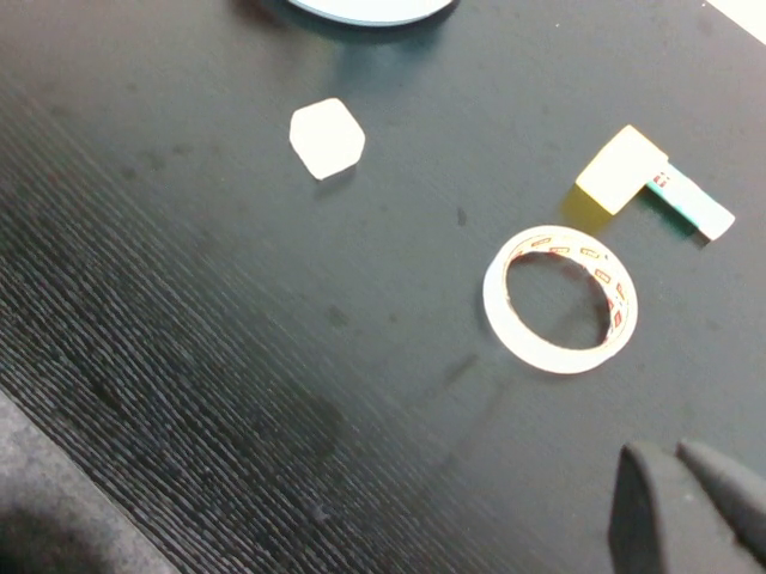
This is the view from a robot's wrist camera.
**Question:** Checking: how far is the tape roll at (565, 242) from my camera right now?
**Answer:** Looks like 48.9cm.

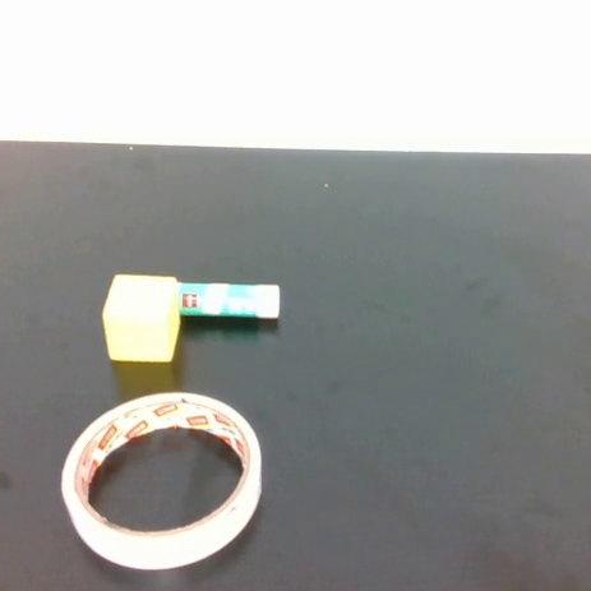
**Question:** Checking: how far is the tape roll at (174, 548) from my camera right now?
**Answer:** Looks like 36.8cm.

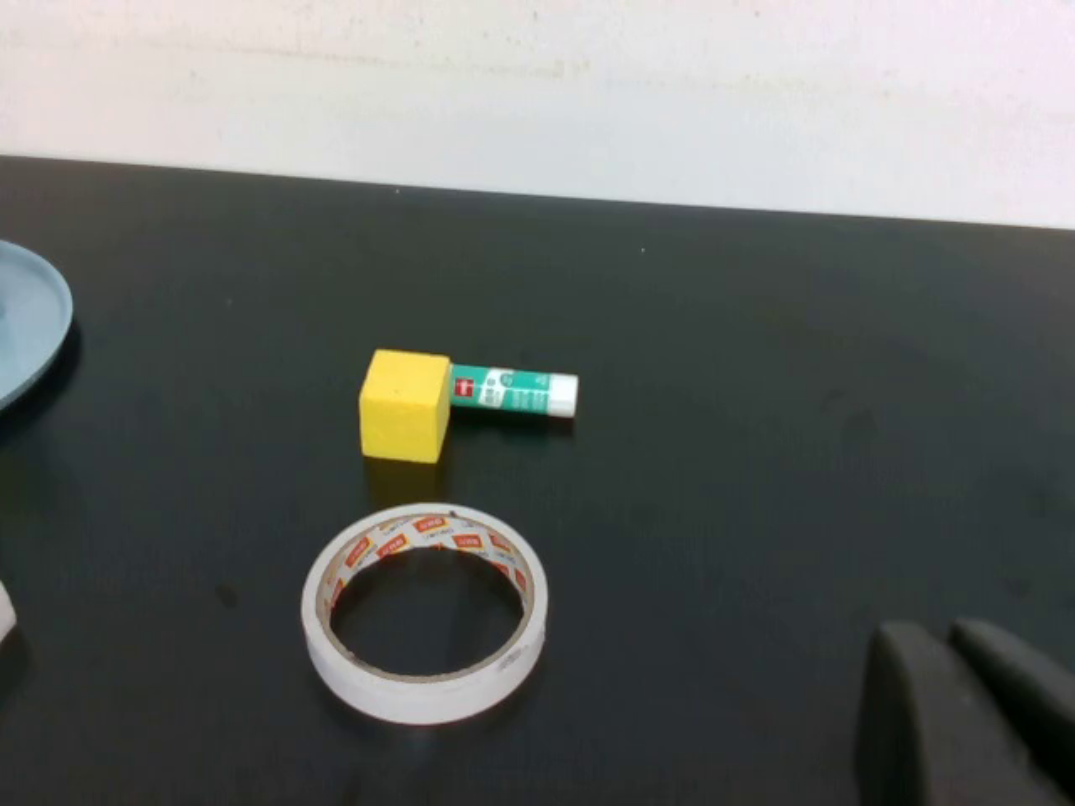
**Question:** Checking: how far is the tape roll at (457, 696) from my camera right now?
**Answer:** Looks like 37.9cm.

